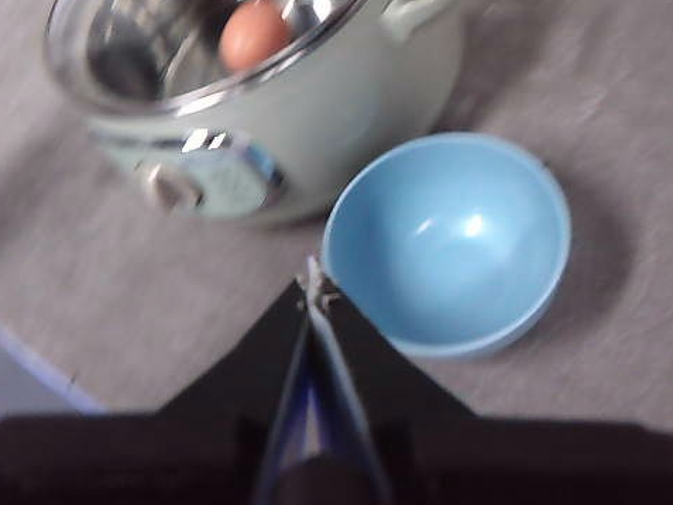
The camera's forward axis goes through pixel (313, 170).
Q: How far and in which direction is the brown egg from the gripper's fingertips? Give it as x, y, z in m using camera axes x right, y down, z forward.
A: [-0.037, -0.116, 0.279]
